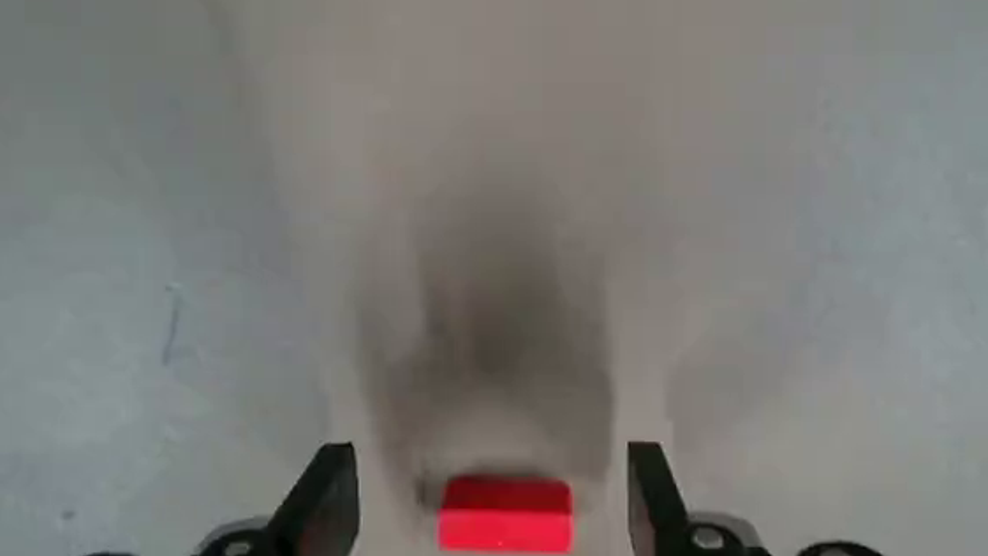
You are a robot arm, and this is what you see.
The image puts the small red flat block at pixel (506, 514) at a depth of 16cm.
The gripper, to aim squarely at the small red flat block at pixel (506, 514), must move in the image down.
